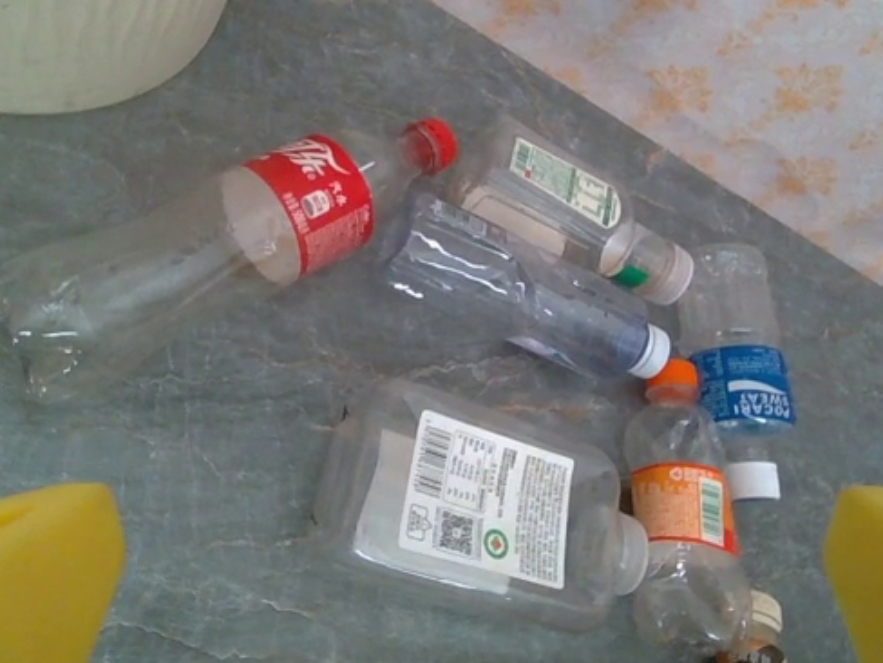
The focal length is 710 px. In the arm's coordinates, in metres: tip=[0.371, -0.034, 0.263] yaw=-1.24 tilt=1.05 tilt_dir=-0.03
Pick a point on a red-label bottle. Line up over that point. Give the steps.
Red-label bottle: pixel (221, 245)
Going straight down, the gripper lands at: (154, 594)
Offset right in the picture ≈ -0.005 m (measured in the arm's xy plane; from this camera angle, the point appears right of the landing spot)
Offset up in the picture ≈ 0.139 m
Picture right, in the arm's axes = (cos(yaw), sin(yaw)) = (cos(-1.24), sin(-1.24)) = (0.325, -0.946)
Picture up, in the arm's axes = (-sin(yaw), cos(yaw)) = (0.946, 0.325)
Move = offset right * picture right + offset up * picture up = -0.005 * (0.325, -0.946) + 0.139 * (0.946, 0.325) = (0.130, 0.050) m
Goal = tip + move = (0.371, -0.034) + (0.130, 0.050) = (0.501, 0.016) m
Length of the move = sqrt(0.130^2 + 0.050^2) = 0.139 m
Already lined up (within 0.02 m)? 0.139 >= 0.02, so no
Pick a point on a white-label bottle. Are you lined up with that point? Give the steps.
White-label bottle: pixel (473, 499)
Going straight down, the gripper lands at: (154, 594)
Offset right in the picture ≈ 0.117 m
Offset up in the picture ≈ 0.040 m
Picture right, in the arm's axes = (cos(yaw), sin(yaw)) = (cos(-1.24), sin(-1.24)) = (0.325, -0.946)
Picture up, in the arm's axes = (-sin(yaw), cos(yaw)) = (0.946, 0.325)
Move = offset right * picture right + offset up * picture up = 0.117 * (0.325, -0.946) + 0.040 * (0.946, 0.325) = (0.076, -0.098) m
Goal = tip + move = (0.371, -0.034) + (0.076, -0.098) = (0.447, -0.132) m
Length of the move = sqrt(0.076^2 + (-0.098)^2) = 0.124 m
Lined up (within 0.02 m)? 0.124 >= 0.02, so no
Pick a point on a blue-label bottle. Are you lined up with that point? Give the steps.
Blue-label bottle: pixel (742, 390)
Going straight down, the gripper lands at: (154, 594)
Offset right in the picture ≈ 0.300 m
Offset up in the picture ≈ 0.115 m
Picture right, in the arm's axes = (cos(yaw), sin(yaw)) = (cos(-1.24), sin(-1.24)) = (0.325, -0.946)
Picture up, in the arm's axes = (-sin(yaw), cos(yaw)) = (0.946, 0.325)
Move = offset right * picture right + offset up * picture up = 0.300 * (0.325, -0.946) + 0.115 * (0.946, 0.325) = (0.206, -0.246) m
Goal = tip + move = (0.371, -0.034) + (0.206, -0.246) = (0.577, -0.280) m
Length of the move = sqrt(0.206^2 + (-0.246)^2) = 0.321 m
Lined up (within 0.02 m)? 0.321 >= 0.02, so no
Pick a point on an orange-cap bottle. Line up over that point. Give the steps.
Orange-cap bottle: pixel (681, 499)
Going straight down, the gripper lands at: (154, 594)
Offset right in the picture ≈ 0.242 m
Offset up in the picture ≈ 0.049 m
Picture right, in the arm's axes = (cos(yaw), sin(yaw)) = (cos(-1.24), sin(-1.24)) = (0.325, -0.946)
Picture up, in the arm's axes = (-sin(yaw), cos(yaw)) = (0.946, 0.325)
Move = offset right * picture right + offset up * picture up = 0.242 * (0.325, -0.946) + 0.049 * (0.946, 0.325) = (0.125, -0.213) m
Goal = tip + move = (0.371, -0.034) + (0.125, -0.213) = (0.496, -0.247) m
Length of the move = sqrt(0.125^2 + (-0.213)^2) = 0.247 m
Already lined up (within 0.02 m)? 0.247 >= 0.02, so no
